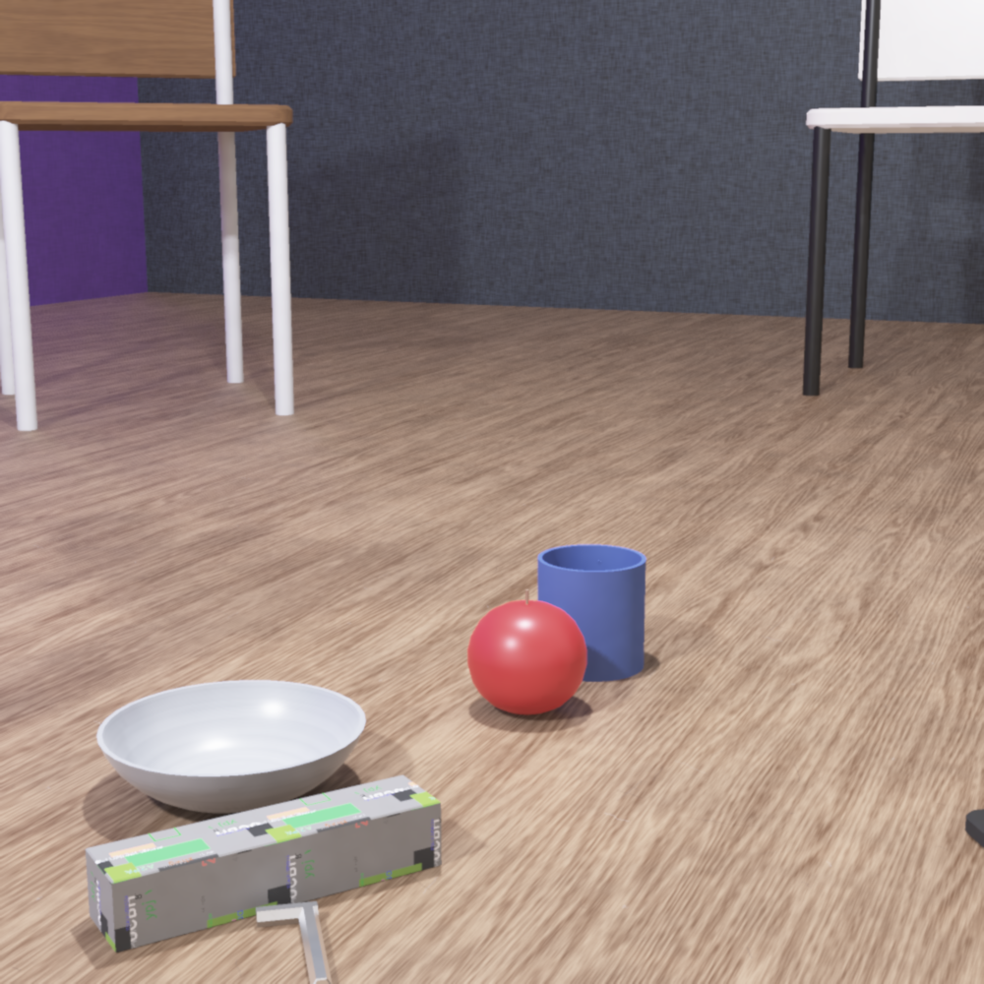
Pick the farther one: the bowl at x=231, y=743 or the hex key at x=308, y=934. Use a full sentence.
Answer:
In this photo, of the bowl at x=231, y=743 and the hex key at x=308, y=934, the more distant one is the bowl.
Pick the farther one: the box at x=260, y=860 or the mug at x=599, y=603. Use a full sentence.
Answer:
In this photo, of the box at x=260, y=860 and the mug at x=599, y=603, the more distant one is the mug.
Pick the farther one: the spot at pixel x=403, y=584 or the spot at pixel x=208, y=50. Use a full sentence.
Answer:
In this photo, of the spot at pixel x=403, y=584 and the spot at pixel x=208, y=50, the more distant one is the spot at pixel x=208, y=50.
Who's closer to the camera, the spot at pixel x=973, y=812 or the spot at pixel x=496, y=648? Use a full sentence.
Answer:
Between the spot at pixel x=973, y=812 and the spot at pixel x=496, y=648, the lens is nearest to the spot at pixel x=973, y=812.
depth of the spot at pixel x=352, y=746
Use millimetres. Use a full sentence.
Answer:
The spot at pixel x=352, y=746 is at a depth of 888 millimeters.
Say the depth of the spot at pixel x=88, y=840. Use millimetres. Use a full sentence.
Answer:
Relative to the camera, the spot at pixel x=88, y=840 sits at a depth of 848 millimeters.
depth of the spot at pixel x=232, y=848
Use millimetres. Use a full sentence.
Answer:
The camera is separated from the spot at pixel x=232, y=848 by 752 millimeters.
